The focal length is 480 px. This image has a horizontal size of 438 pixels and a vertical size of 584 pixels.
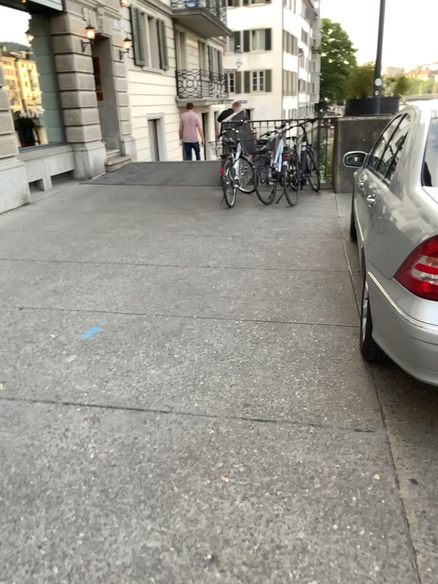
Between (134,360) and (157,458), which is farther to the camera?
(134,360)

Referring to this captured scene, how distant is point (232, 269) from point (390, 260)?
2.34 meters

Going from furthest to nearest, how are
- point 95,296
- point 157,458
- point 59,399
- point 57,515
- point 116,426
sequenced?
point 95,296, point 59,399, point 116,426, point 157,458, point 57,515

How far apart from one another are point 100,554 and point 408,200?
6.26 feet

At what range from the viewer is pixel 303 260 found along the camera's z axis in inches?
180

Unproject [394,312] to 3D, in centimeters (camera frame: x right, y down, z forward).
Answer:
(71, 9, 198)

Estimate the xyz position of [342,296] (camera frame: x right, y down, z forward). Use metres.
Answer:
(0.95, 0.05, 3.74)

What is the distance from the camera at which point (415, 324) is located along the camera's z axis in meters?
1.84

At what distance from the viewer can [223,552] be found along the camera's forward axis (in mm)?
1644

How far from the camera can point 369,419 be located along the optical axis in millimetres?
2295

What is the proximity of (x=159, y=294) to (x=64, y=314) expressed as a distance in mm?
753

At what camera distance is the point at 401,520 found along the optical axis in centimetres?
175

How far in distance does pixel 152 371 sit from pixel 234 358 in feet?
1.61

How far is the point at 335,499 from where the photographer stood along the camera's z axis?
1.84m

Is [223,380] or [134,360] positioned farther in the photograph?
[134,360]

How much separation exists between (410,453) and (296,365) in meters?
0.85

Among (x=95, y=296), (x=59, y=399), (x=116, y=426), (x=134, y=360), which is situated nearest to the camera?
(x=116, y=426)

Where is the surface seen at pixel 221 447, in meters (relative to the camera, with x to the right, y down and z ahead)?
(0.01, 0.69, 2.14)

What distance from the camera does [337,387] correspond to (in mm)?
2559

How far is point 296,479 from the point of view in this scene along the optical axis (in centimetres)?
195

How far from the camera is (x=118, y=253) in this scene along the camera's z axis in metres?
4.85

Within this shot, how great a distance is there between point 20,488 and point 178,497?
25.3 inches

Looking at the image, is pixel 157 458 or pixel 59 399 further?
pixel 59 399
